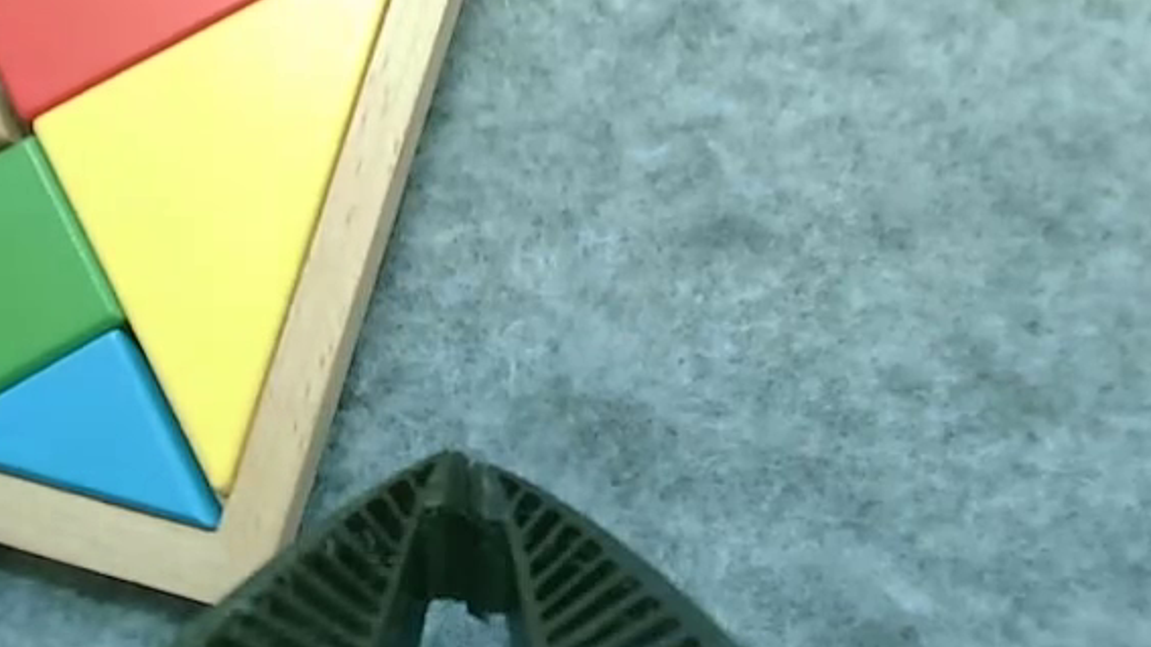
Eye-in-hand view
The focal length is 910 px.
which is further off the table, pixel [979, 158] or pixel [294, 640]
Pixel [294, 640]
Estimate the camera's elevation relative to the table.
Roughly 14.0 centimetres
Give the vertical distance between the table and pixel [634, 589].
Roughly 3.7 centimetres
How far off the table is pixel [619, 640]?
Roughly 4.4 centimetres
